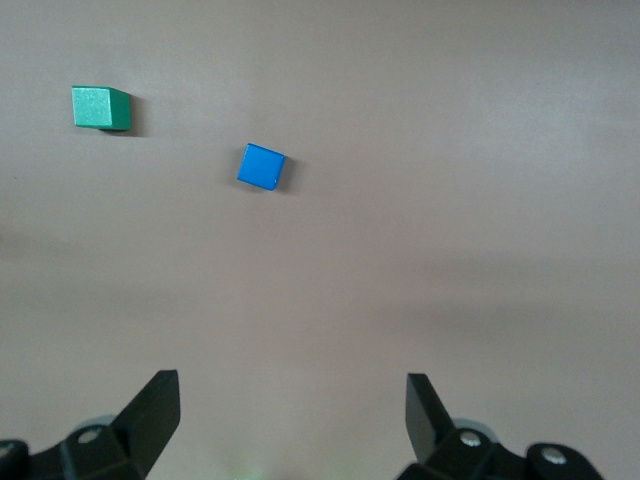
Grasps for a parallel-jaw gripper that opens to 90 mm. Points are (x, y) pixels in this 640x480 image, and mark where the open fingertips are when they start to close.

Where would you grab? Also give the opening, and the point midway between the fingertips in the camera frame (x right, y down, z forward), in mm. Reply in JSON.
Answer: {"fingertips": [[101, 136], [113, 84]], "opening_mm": 73, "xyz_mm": [-297, -181, 530]}

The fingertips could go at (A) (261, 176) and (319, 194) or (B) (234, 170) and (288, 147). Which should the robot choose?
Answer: B

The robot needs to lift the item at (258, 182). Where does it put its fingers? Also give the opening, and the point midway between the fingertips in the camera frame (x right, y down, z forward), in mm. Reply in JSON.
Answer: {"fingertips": [[239, 158], [289, 175]], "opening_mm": 73, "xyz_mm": [-80, -103, 536]}

